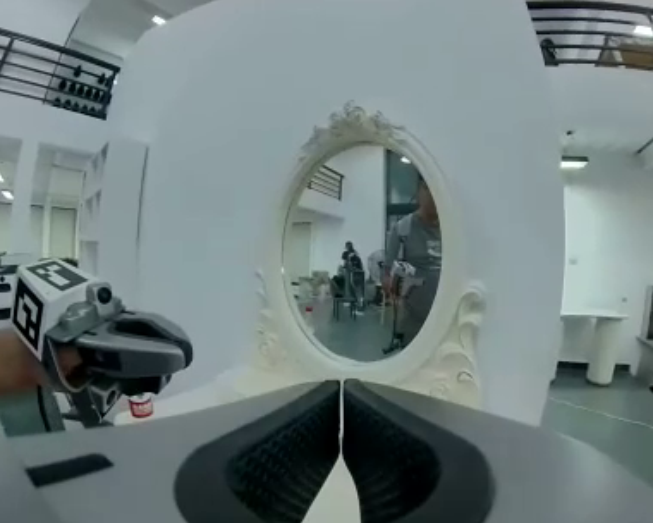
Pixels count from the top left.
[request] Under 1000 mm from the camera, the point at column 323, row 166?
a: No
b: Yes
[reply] b
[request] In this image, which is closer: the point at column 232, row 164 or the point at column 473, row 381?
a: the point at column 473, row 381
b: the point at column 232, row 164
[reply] a
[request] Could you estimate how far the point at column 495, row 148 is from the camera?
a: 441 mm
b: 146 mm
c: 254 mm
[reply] a
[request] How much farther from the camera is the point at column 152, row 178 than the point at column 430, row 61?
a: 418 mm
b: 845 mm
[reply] b
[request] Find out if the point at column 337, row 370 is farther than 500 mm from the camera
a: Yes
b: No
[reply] a
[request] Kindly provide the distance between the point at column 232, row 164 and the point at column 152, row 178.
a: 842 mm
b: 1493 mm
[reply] a
